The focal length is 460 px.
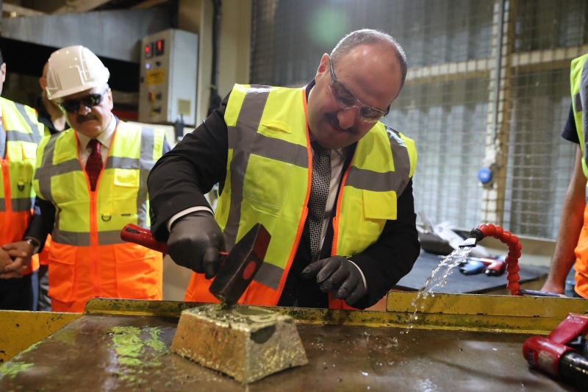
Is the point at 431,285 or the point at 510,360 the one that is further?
the point at 431,285

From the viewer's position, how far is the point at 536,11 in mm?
2447

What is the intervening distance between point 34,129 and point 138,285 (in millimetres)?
888

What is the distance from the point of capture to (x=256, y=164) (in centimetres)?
122

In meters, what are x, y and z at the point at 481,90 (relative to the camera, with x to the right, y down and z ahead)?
(1.09, -0.62, 2.66)

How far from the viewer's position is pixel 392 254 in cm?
126

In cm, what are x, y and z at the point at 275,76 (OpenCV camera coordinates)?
(-15, -100, 381)

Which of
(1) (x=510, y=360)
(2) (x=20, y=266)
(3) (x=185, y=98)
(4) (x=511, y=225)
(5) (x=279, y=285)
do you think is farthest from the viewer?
(3) (x=185, y=98)

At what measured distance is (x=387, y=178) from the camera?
1.29m

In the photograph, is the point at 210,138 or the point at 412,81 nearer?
the point at 210,138

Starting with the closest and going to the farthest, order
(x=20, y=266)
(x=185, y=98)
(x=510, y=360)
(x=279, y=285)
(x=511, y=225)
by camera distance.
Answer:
(x=510, y=360)
(x=279, y=285)
(x=20, y=266)
(x=511, y=225)
(x=185, y=98)

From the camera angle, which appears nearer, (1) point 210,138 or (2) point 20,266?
(1) point 210,138

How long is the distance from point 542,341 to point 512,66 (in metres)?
2.05

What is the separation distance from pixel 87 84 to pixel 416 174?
79.2 inches

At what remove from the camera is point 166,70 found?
352 cm

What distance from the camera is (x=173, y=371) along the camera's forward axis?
0.81 metres

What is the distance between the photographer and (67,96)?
5.92 ft

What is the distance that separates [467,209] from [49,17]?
3025 mm

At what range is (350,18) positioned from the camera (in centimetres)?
326

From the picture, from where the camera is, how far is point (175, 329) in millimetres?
1016

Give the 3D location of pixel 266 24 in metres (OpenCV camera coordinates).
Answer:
(-0.23, -1.43, 3.82)

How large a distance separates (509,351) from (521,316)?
0.15 m

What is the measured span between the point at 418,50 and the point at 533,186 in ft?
3.60
